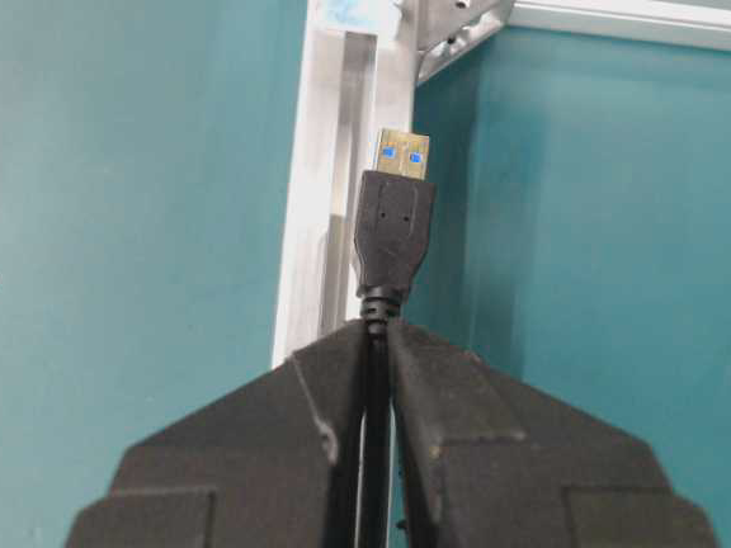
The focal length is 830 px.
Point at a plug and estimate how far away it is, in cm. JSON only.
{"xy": [394, 230], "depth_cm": 16.3}
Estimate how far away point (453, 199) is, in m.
0.233
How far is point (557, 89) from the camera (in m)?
0.247
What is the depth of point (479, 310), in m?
0.224
